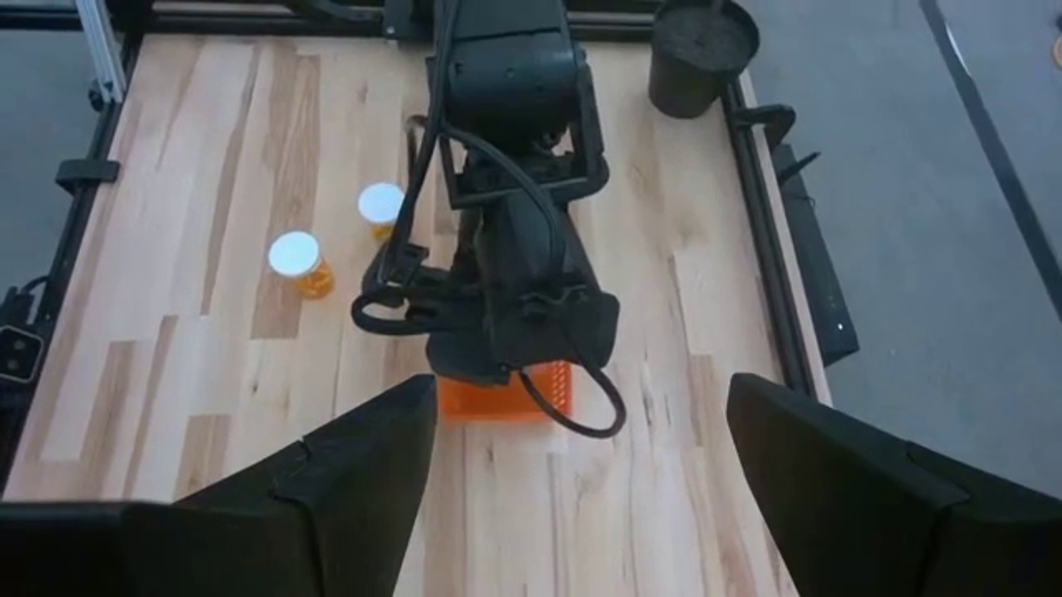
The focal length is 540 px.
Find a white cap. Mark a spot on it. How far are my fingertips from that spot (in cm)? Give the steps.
Where the fingertips would meet: at (585, 393), depth ≈ 10.9 cm
White cap: at (296, 249), depth ≈ 49.5 cm
Ahead = object depth − fingertip depth = 49.5 − 10.9 = 38.6 cm
Right of the fingertips ≈ -22.9 cm
Down from the fingertips ≈ -6.6 cm
Total distance = √(ahead² + right² + down²) = √(38.6² + (-22.9)² + (-6.6)²) = 45.4 cm
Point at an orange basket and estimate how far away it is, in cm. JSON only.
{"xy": [470, 403], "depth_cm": 51.5}
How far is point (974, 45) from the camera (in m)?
2.039
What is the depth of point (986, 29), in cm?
207.9
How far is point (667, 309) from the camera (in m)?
0.570
